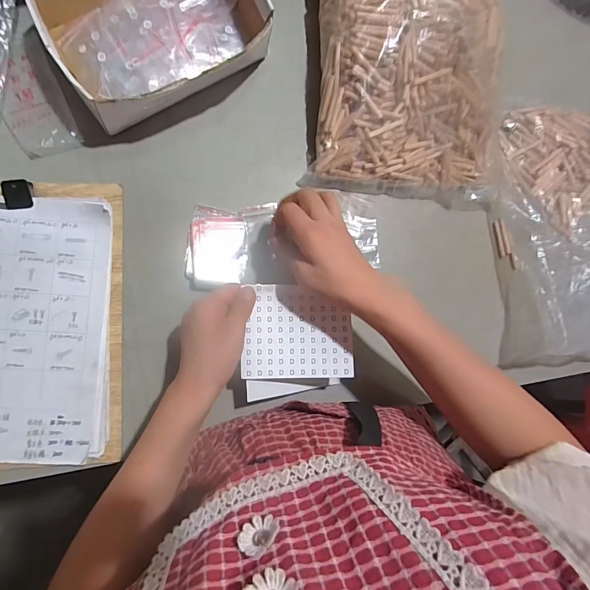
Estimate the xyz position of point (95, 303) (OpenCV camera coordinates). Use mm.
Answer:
(-231, 9, 388)

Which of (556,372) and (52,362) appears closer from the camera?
(52,362)

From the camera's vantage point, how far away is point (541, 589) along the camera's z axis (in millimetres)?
170

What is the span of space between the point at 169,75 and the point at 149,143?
85 millimetres

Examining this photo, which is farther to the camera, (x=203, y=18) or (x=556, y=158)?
(x=556, y=158)

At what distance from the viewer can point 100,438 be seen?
380 millimetres

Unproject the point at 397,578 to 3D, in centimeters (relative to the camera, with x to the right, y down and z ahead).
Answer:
(4.9, 14.0, 18.5)

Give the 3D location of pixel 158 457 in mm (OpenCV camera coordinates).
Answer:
(-125, 146, 311)

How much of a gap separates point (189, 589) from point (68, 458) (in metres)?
0.26

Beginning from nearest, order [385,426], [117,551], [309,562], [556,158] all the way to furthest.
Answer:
[309,562] → [117,551] → [385,426] → [556,158]

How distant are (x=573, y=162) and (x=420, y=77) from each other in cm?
27.4

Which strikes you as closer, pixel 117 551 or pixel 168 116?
pixel 117 551

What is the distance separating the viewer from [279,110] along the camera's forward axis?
18.56 inches

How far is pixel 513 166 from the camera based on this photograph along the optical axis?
0.54 meters

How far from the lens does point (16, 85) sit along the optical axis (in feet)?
1.24

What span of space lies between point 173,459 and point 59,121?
0.40 meters

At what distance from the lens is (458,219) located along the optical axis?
520mm

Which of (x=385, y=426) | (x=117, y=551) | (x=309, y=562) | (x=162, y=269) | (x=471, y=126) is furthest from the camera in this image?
(x=471, y=126)

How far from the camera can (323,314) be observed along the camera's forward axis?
1.337ft

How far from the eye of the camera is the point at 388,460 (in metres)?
0.26

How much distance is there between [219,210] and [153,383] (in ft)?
0.73

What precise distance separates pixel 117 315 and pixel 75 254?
0.08 meters

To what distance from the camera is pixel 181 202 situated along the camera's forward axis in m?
0.43
